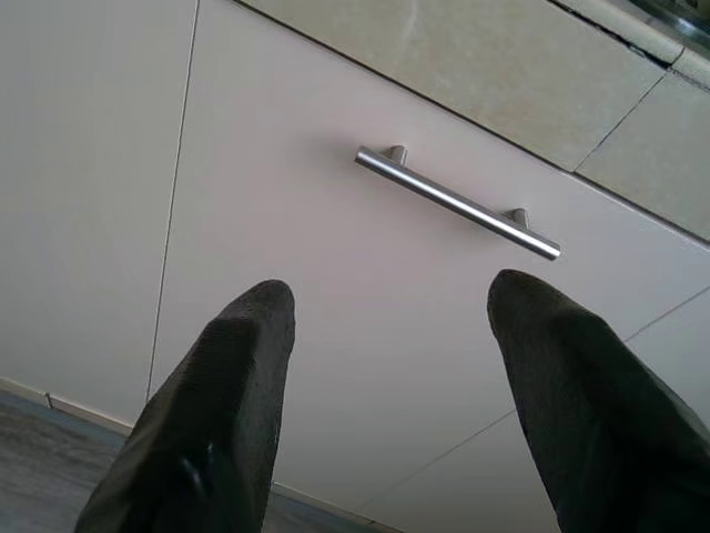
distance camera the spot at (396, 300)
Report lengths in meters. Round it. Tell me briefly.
That's 0.40 m.
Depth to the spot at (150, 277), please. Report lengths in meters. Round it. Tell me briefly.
0.45 m from the camera.
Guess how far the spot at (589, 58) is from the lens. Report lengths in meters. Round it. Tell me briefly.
Close to 0.23 m.
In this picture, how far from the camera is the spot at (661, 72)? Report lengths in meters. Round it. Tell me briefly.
I'd say 0.23 m.
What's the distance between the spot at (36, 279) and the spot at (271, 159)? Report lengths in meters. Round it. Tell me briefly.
About 0.34 m.
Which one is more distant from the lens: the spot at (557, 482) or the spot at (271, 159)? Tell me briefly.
The spot at (271, 159) is deeper.
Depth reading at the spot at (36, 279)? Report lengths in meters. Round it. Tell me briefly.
About 0.49 m.
